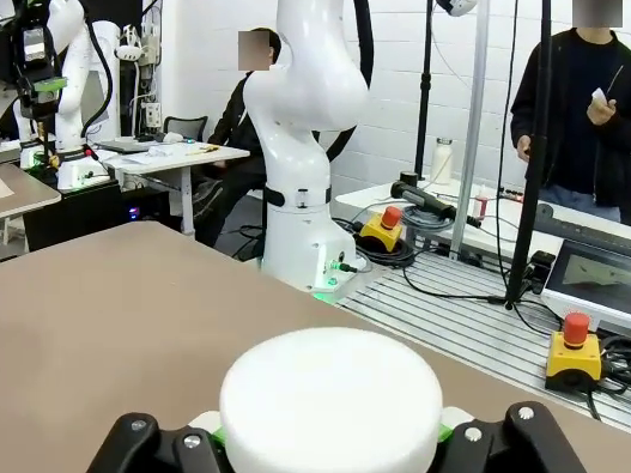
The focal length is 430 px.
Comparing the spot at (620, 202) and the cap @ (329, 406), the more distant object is the spot at (620, 202).
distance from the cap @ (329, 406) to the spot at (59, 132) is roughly 1.708 metres
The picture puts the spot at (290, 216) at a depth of 0.724 metres.
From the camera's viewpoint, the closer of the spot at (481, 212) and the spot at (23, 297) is the spot at (23, 297).
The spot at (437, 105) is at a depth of 2.445 metres.
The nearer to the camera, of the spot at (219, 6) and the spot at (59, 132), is the spot at (59, 132).
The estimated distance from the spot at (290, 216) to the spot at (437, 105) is 2.028 metres.
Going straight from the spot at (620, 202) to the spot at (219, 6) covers 3.577 metres.
